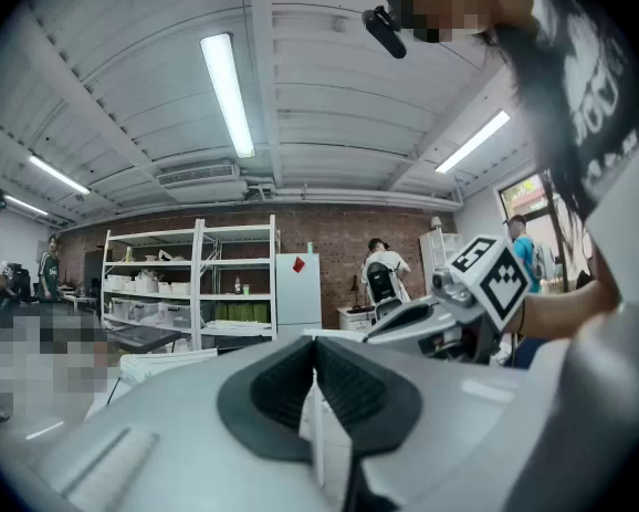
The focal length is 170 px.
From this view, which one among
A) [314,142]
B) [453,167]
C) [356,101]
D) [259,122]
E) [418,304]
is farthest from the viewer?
[453,167]

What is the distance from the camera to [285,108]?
143.3 centimetres

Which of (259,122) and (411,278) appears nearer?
(259,122)

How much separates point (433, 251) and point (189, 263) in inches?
153.59

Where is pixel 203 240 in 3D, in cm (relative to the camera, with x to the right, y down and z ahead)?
(-187.1, -24.9, 234.5)

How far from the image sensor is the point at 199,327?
168.5 centimetres

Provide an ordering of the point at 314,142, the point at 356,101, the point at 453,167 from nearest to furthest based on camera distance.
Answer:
the point at 356,101 < the point at 314,142 < the point at 453,167

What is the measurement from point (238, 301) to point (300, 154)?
2.267 metres

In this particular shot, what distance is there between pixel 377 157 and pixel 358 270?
1.871 metres

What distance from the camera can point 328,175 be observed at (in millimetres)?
2734

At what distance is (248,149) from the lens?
1495 mm

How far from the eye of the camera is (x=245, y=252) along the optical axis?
8.441 feet

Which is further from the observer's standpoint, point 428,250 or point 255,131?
point 428,250

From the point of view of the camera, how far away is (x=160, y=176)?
1.723m

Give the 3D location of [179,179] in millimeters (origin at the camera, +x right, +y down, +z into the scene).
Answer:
(-2052, -1134, 1858)

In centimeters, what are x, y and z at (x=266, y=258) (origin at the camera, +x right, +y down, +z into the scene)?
(-85.0, 3.7, 261.3)

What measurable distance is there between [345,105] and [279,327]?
2676 mm

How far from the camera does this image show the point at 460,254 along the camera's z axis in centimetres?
18.5

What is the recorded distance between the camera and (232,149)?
1.721 metres

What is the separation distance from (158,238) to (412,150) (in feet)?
13.739

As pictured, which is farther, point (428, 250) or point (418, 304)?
point (428, 250)

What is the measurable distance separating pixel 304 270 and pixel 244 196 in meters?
1.675

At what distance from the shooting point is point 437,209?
3335mm
